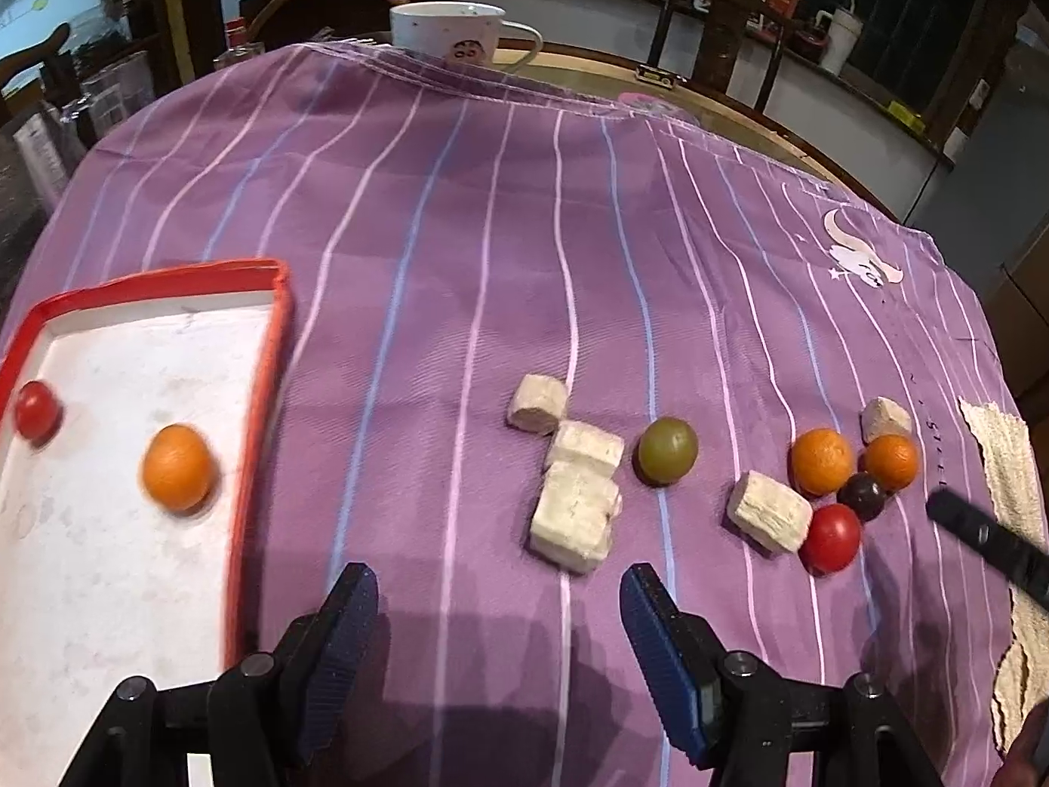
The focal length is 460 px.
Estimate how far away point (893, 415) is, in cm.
20.2
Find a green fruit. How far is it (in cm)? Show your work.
Position in the image: (667, 450)
Endpoints: (638, 478), (690, 426)
Size in pixels = sqrt((690 - 638)**2 + (478 - 426)**2) = 74 px
True size ~ 3.1 cm
Depth = focal length * true size / size in pixels = 460 * 3.1 / 74 = 19.3 cm
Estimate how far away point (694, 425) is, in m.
0.21
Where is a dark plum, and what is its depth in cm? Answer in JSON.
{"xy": [863, 494], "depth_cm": 18.3}
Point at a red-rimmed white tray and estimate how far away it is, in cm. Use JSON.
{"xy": [268, 364], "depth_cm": 16.3}
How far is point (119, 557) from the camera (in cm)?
14.6
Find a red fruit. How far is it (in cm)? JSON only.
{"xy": [833, 538], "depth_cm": 16.5}
